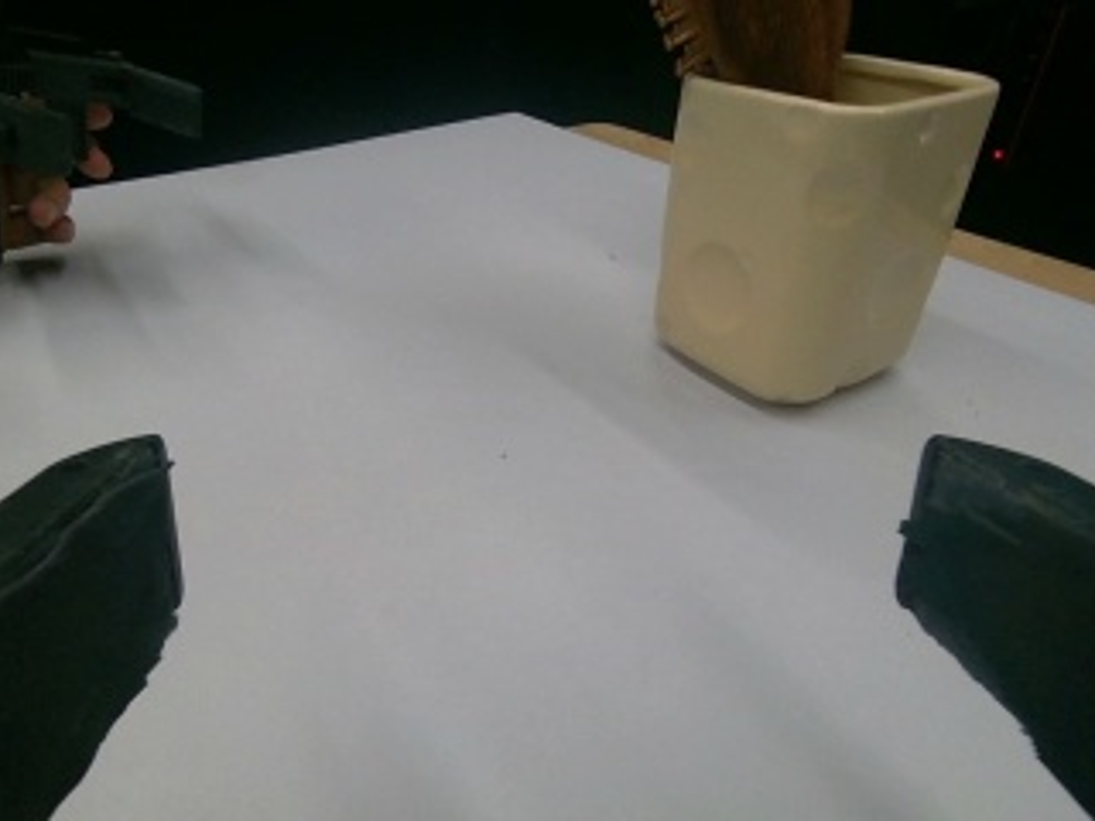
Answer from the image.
The cup — depth in centimetres?
Estimated at 22.8 centimetres.
How about the cup, does it exceed 20 centimetres across?
No.
